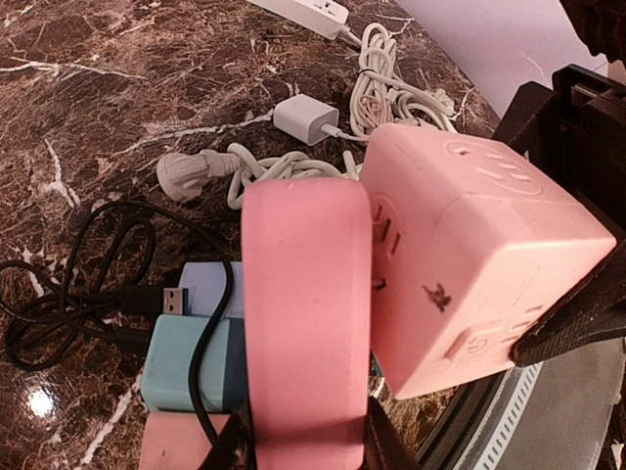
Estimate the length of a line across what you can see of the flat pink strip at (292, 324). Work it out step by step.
Real span ≈ 2.9 cm
Edge pixels: (245, 324), (370, 324)
Apparent span = 370 - 245 = 125 px
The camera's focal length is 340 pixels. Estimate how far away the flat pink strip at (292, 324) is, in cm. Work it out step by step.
Distance = focal length · real span / apparent span = 340 · 2.9 / 125 = 7.9 cm
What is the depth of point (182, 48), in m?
0.289
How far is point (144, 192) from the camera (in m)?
0.233
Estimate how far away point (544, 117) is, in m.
0.104
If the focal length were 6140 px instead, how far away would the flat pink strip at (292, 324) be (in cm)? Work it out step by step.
Distance = focal length · real span / apparent span = 6140 · 2.9 / 125 = 142.4 cm
